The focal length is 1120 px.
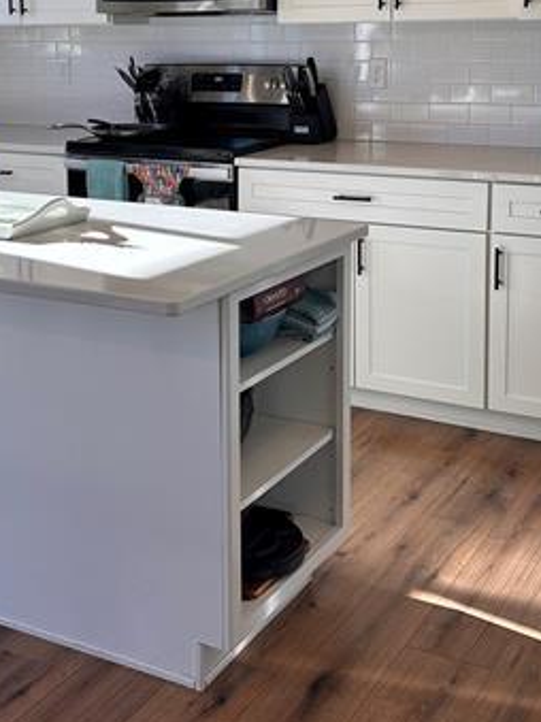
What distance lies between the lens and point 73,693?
2.47 m

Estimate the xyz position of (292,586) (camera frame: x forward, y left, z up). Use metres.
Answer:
(2.77, -0.05, -0.52)

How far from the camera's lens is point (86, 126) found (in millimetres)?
4879

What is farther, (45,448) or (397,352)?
(397,352)

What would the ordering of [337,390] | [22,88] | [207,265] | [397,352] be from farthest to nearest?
[22,88], [397,352], [337,390], [207,265]

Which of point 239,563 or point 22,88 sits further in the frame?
point 22,88

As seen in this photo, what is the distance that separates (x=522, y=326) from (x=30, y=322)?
1837mm

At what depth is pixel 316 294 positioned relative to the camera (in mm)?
2741

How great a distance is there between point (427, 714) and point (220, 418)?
29.1 inches

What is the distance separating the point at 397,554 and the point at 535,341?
38.4 inches

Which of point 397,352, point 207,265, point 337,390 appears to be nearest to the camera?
point 207,265

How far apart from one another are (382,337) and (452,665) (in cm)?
153

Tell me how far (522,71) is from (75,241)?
2.20m

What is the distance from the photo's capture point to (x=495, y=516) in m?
3.31

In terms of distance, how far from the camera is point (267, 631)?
270 cm

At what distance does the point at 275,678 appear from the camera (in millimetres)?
2536

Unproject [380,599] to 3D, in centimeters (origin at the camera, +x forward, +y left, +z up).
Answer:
(286, -26, -56)

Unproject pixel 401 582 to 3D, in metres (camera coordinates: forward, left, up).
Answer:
(2.94, -0.32, -0.54)

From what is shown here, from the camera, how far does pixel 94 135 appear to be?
14.6 ft

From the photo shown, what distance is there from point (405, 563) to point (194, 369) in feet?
3.41

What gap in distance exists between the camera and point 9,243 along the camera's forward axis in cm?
250

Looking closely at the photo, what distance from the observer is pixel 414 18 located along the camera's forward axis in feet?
12.6

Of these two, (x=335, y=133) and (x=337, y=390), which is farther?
(x=335, y=133)
